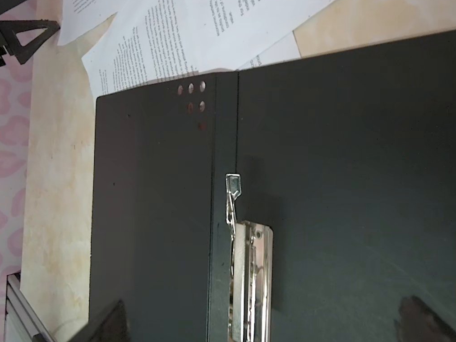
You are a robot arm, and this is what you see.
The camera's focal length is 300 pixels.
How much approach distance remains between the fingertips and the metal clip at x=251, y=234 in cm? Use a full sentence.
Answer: Counting only the direction the gripper points, the metal clip is ahead of the jaw tips by 10.0 cm.
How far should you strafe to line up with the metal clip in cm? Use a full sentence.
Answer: For the fingers to line up with the metal clip, the hand should shift 0.6 cm to the left.
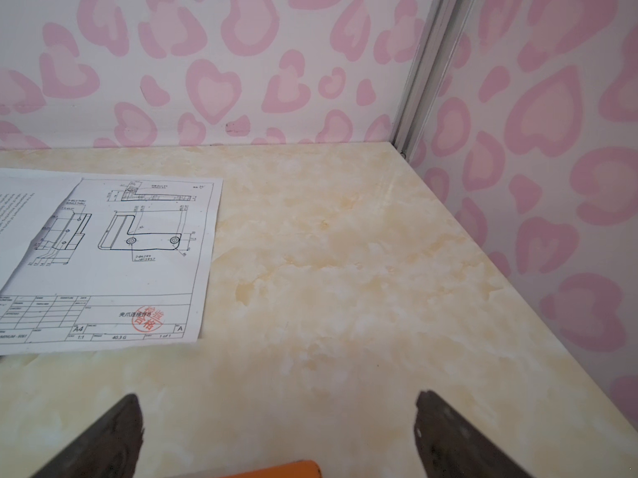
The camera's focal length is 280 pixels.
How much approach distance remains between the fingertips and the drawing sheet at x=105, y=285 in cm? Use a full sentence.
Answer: Counting only the direction the gripper points, the drawing sheet at x=105, y=285 is ahead of the jaw tips by 12.8 cm.
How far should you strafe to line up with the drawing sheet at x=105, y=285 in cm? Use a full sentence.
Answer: For the fingers to line up with the drawing sheet at x=105, y=285, the hand should shift 13.8 cm to the left.
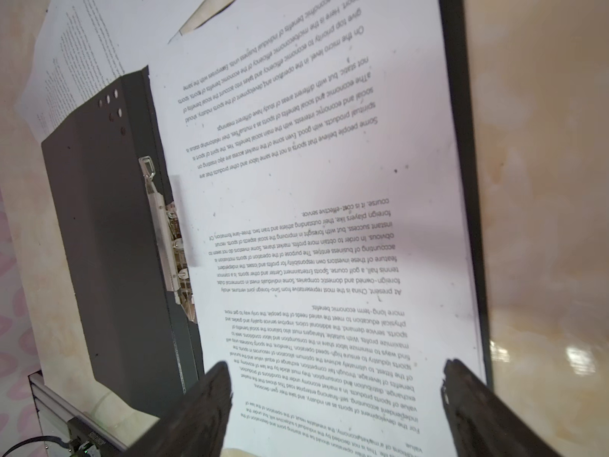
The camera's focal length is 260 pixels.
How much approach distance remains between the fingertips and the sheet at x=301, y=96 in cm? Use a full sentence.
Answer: Counting only the direction the gripper points, the sheet at x=301, y=96 is ahead of the jaw tips by 9.6 cm.
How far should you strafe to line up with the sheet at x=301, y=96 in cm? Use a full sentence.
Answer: For the fingers to line up with the sheet at x=301, y=96, the hand should shift 1.7 cm to the left.
